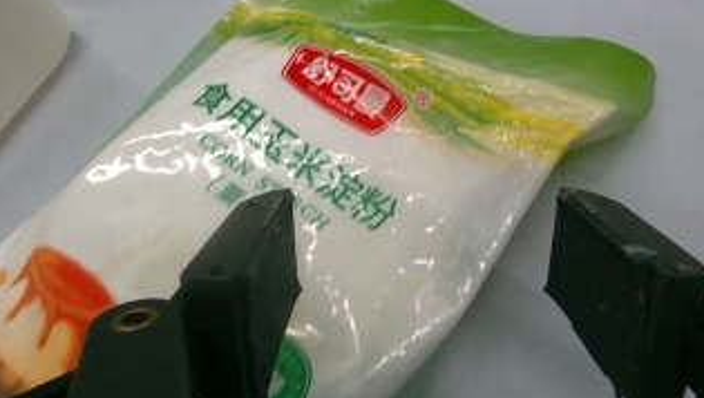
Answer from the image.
- Where in the image can you see the bag?
- x=372, y=200
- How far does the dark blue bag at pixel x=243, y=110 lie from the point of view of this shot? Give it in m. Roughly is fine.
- There isn't a dark blue bag in this view.
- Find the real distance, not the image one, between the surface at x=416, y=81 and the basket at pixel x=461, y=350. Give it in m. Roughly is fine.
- I can't spot any basket.
